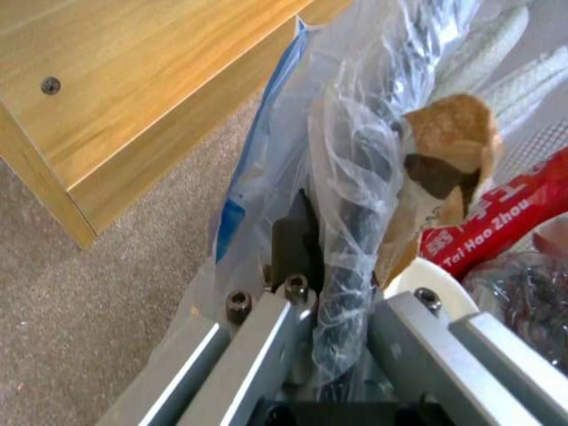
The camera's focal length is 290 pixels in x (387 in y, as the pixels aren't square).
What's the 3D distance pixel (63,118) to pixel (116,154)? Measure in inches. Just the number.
1.9

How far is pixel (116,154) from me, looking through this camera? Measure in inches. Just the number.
9.8

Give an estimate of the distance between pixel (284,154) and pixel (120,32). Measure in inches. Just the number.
9.5

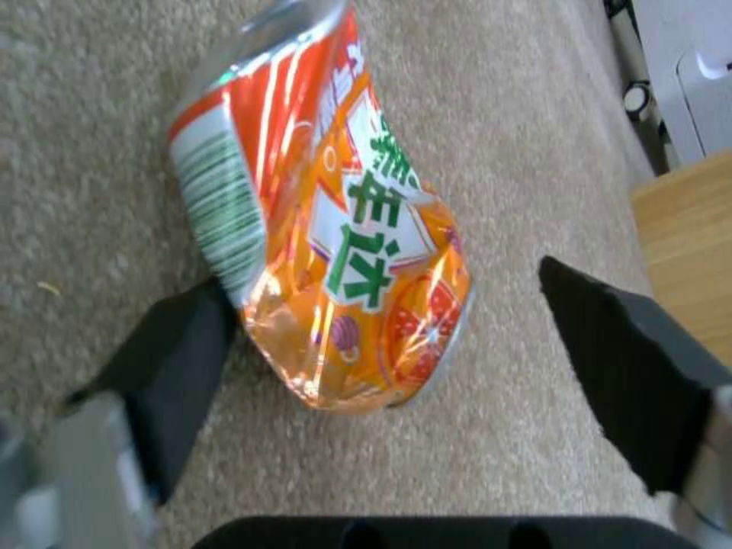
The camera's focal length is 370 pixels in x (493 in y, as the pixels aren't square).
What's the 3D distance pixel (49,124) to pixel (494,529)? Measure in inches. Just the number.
5.1

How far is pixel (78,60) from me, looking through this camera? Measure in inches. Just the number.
4.2

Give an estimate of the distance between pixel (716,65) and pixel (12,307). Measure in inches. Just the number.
41.9

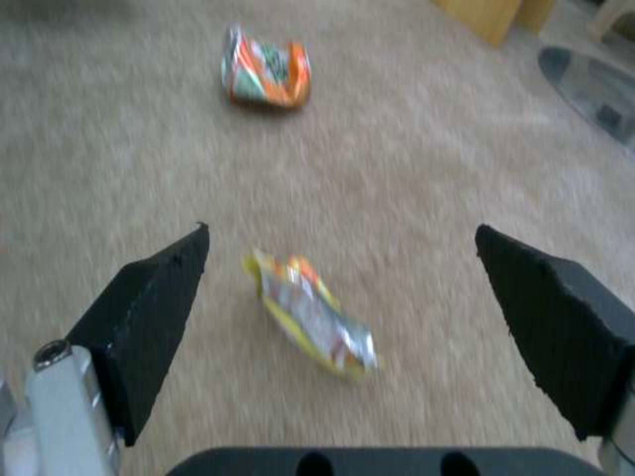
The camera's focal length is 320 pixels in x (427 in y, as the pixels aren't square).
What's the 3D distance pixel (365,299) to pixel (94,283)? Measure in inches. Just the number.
8.8

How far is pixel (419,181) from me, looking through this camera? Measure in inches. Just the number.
16.0

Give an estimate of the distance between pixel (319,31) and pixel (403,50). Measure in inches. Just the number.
6.7

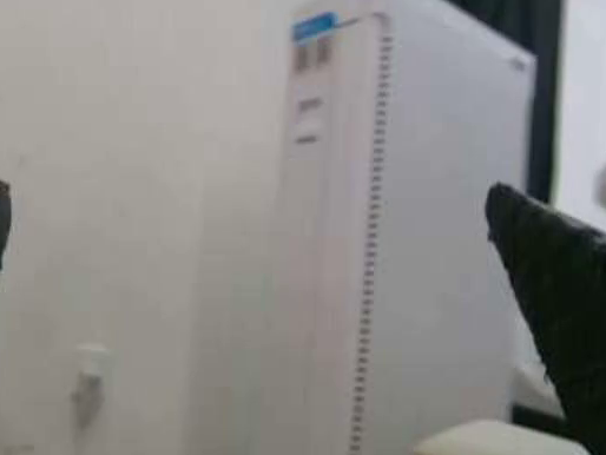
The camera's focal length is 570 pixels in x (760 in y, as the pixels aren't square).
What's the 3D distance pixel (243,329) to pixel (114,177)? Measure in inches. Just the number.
21.8

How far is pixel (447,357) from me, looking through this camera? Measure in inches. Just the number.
53.4

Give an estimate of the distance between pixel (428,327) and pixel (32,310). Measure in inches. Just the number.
35.3

